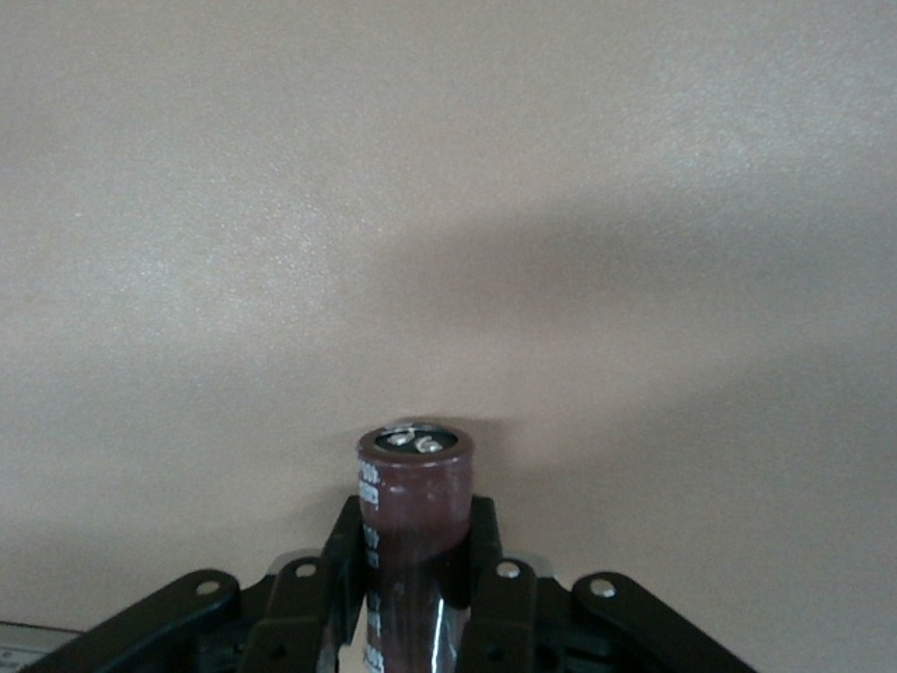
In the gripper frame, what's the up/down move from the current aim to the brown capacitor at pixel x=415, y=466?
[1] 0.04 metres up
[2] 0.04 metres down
[1]
